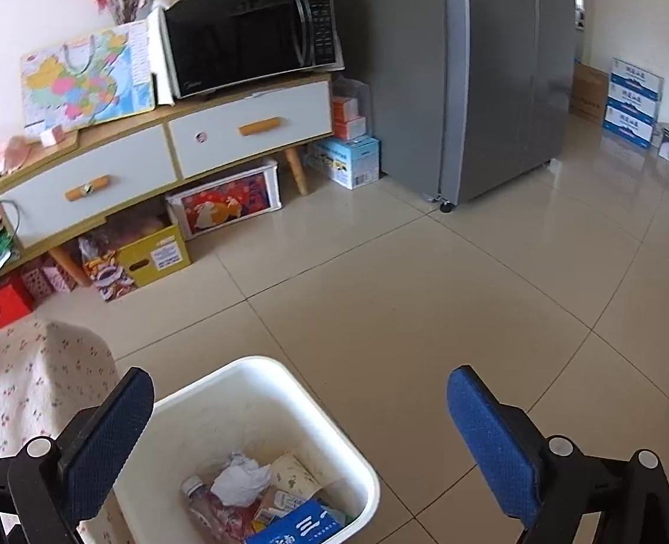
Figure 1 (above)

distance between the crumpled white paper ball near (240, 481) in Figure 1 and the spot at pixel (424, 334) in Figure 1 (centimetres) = 47.9
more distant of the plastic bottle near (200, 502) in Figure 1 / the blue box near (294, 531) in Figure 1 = plastic bottle
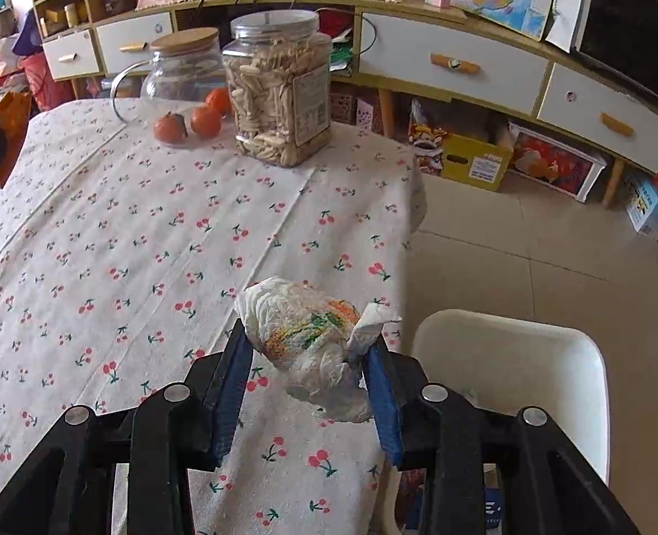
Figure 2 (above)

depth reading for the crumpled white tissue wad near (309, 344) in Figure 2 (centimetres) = 11.4
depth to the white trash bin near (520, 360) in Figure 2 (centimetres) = 33.5
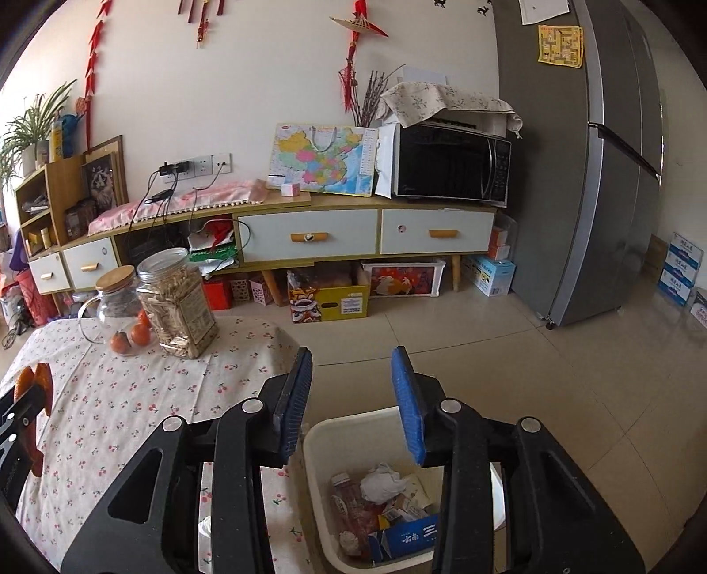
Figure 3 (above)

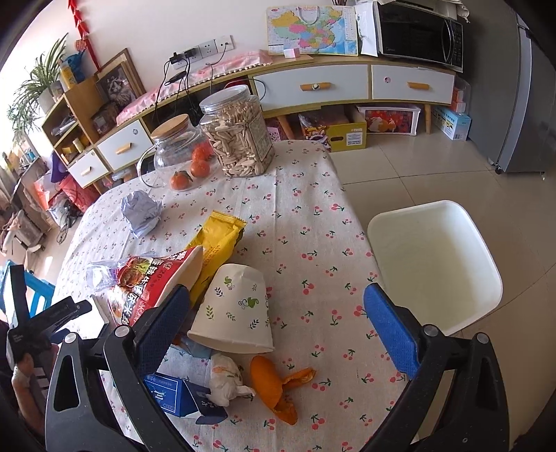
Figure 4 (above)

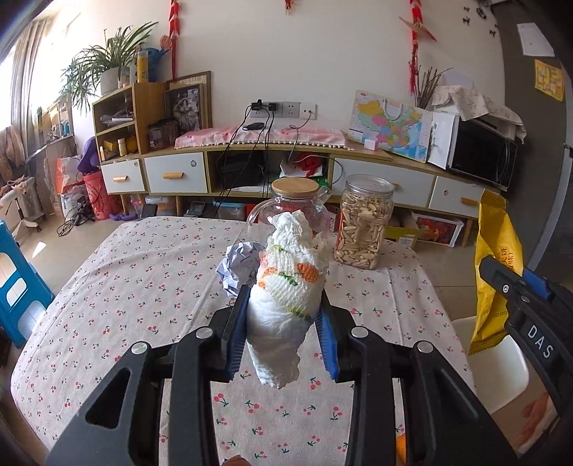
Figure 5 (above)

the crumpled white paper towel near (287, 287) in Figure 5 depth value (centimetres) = 9.6
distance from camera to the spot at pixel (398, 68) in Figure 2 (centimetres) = 73.9
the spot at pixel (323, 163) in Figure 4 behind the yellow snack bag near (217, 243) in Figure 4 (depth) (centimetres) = 11.1
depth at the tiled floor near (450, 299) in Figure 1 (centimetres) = 81.2
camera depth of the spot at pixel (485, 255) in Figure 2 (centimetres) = 70.5
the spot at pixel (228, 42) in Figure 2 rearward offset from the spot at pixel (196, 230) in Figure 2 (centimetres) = 52.1
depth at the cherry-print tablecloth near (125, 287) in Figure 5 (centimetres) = 32.4
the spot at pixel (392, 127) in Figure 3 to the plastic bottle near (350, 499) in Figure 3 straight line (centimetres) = 98.0
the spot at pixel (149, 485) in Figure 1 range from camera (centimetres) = 34.3
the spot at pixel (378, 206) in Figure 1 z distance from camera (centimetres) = 112.1
